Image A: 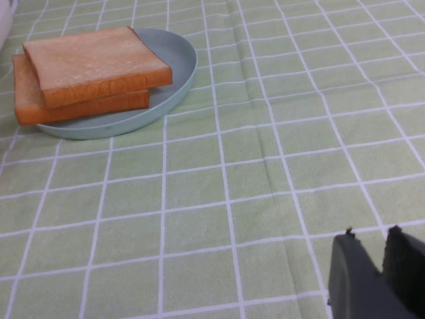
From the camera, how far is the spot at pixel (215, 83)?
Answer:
around 16in
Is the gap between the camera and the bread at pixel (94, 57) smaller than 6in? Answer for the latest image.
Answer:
nope
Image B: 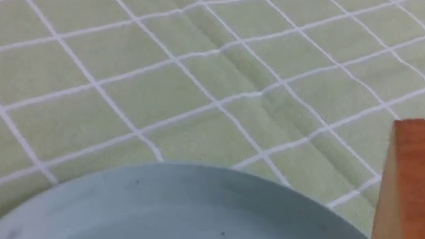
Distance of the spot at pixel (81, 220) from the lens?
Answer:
around 9in
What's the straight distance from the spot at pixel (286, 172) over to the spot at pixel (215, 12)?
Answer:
around 5in
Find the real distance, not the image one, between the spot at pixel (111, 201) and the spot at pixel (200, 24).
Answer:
around 6in
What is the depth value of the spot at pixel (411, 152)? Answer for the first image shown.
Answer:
around 12in
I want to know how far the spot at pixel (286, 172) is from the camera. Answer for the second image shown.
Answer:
around 11in
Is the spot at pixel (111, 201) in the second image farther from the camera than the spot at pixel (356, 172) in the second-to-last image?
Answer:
nope
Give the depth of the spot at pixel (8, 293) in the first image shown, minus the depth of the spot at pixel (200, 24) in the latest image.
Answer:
-4in
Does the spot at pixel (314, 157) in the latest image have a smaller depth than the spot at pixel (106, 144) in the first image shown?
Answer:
yep
